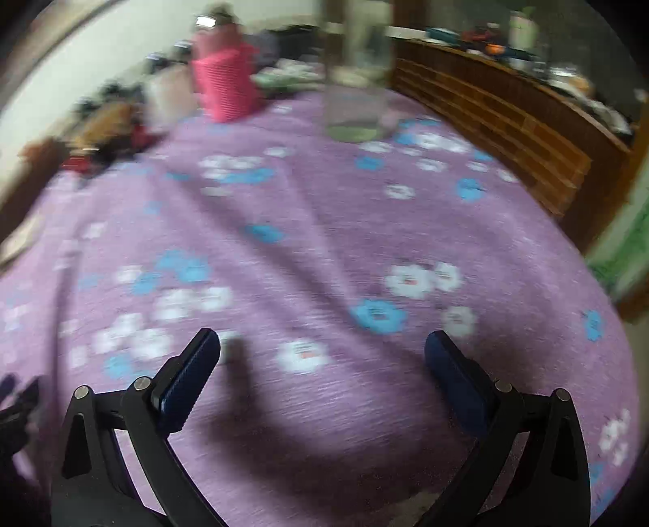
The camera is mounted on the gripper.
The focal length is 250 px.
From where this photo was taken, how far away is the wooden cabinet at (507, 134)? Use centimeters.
Roughly 51.5 cm.
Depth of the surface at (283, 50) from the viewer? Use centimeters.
Approximately 94.9 cm.
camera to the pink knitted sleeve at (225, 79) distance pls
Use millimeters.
Roughly 229 mm.
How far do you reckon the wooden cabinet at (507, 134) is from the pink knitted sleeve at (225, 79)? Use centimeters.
Close to 74.6 cm.
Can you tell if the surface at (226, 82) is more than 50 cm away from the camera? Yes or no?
No
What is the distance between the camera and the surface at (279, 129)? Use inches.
Close to 9.5 in.
